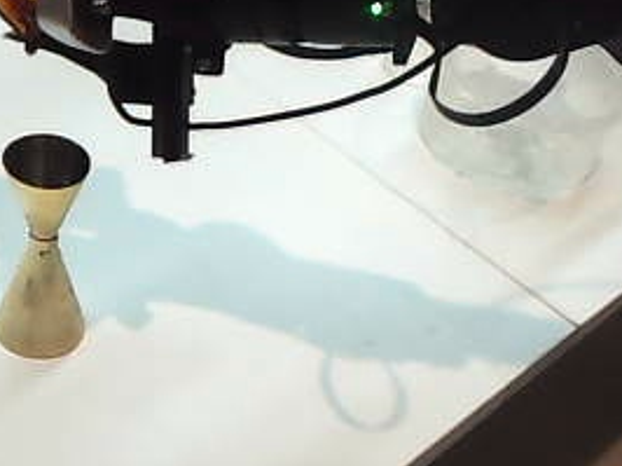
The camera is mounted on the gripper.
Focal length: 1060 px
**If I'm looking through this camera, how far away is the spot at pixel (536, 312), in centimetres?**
72.0 cm

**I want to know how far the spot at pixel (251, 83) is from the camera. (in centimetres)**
85.5 cm

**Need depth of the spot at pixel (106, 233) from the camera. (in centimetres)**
68.7 cm

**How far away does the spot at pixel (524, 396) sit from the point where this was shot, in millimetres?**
1674 mm

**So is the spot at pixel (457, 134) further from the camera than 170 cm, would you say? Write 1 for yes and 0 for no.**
0

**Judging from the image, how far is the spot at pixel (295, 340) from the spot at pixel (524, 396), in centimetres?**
109.7 cm

